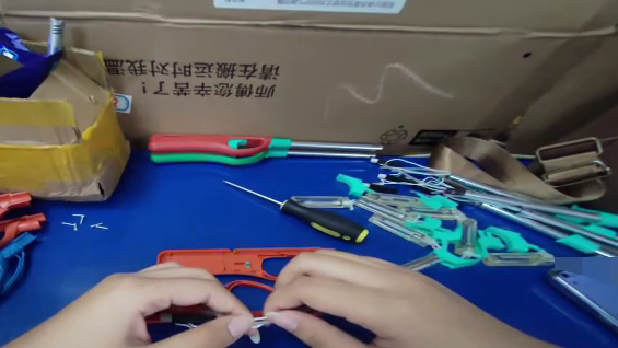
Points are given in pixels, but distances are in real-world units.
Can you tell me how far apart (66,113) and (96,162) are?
7.2 cm

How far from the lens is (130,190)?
12.61 inches

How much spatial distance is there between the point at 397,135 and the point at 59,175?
1.210 ft

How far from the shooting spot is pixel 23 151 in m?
0.22

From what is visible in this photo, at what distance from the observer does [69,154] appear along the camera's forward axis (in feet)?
0.76

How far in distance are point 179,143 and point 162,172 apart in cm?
4.6

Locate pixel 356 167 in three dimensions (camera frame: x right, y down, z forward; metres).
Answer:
(0.051, -0.008, 0.458)

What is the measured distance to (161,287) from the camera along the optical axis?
0.513 feet

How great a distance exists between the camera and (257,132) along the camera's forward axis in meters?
0.41

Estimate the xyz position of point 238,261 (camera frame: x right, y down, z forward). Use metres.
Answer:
(-0.057, 0.095, 0.277)

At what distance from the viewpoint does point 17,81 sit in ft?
0.67

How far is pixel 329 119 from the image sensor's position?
0.42m

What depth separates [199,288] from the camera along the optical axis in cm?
17.2

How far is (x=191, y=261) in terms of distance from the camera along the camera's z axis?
264 millimetres

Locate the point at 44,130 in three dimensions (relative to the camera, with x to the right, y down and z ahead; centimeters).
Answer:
(-18.1, -4.3, 21.3)
